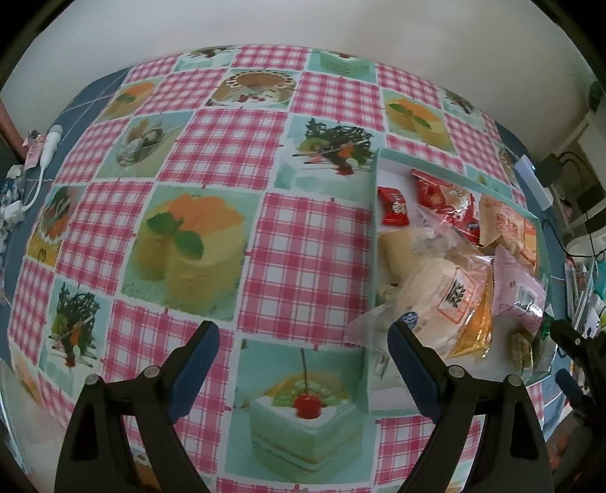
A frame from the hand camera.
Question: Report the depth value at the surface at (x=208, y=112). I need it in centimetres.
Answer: approx. 23.7 centimetres

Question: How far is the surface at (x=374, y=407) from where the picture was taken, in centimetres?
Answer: approx. 15.2 centimetres

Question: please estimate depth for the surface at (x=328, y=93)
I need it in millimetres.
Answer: approx. 268 millimetres

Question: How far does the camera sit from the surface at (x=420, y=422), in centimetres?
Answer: approx. 14.6 centimetres

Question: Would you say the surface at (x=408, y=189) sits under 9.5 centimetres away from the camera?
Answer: no

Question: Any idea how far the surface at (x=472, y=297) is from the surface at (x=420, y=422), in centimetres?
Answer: approx. 12.1 centimetres

